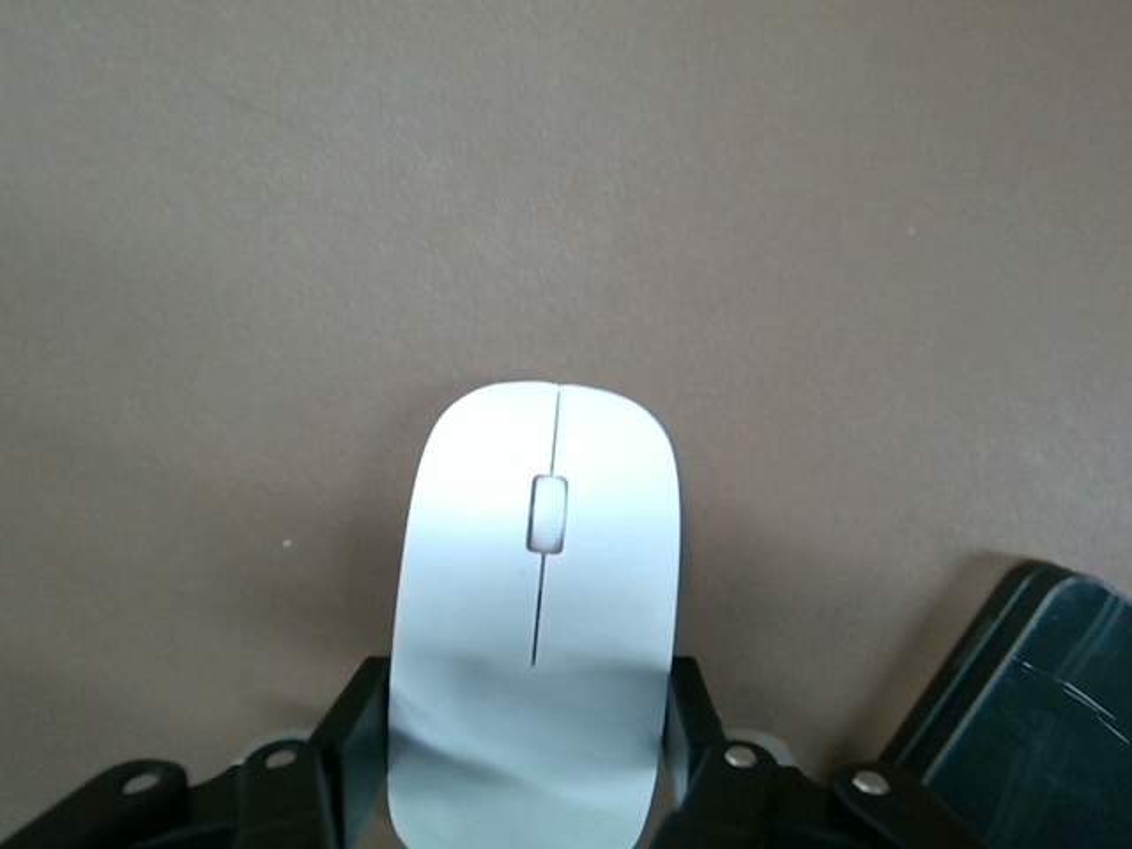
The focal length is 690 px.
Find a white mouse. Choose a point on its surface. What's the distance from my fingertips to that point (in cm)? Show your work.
Where the fingertips would meet: at (528, 691), depth: about 16.4 cm
White mouse: at (536, 627), depth: about 14.2 cm
Forward = object depth - fingertip depth = 14.2 - 16.4 = -2.2 cm
Right of the fingertips: about 0.3 cm
Down from the fingertips: about -2.2 cm
Straight-line distance = sqrt(forward^2 + right^2 + down^2) = sqrt((-2.2)^2 + 0.3^2 + (-2.2)^2) = 3.1 cm
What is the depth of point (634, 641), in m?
0.143
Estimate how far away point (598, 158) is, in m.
0.158
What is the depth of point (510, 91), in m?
0.157
